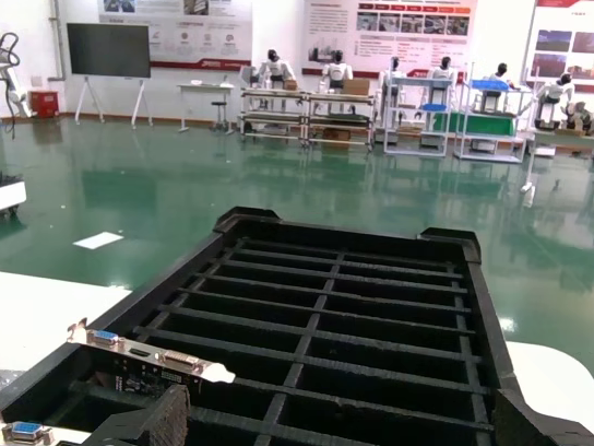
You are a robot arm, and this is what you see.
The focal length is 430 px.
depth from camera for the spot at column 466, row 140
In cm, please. It's about 592.5 cm away.
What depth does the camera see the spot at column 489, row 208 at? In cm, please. Estimated at 382.7 cm.
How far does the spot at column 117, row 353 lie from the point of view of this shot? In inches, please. Roughly 12.3 in.
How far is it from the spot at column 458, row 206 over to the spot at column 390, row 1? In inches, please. About 140.8 in, straight-line.
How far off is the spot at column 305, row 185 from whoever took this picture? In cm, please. About 423.6 cm from the camera.
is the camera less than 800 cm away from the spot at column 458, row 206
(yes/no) yes
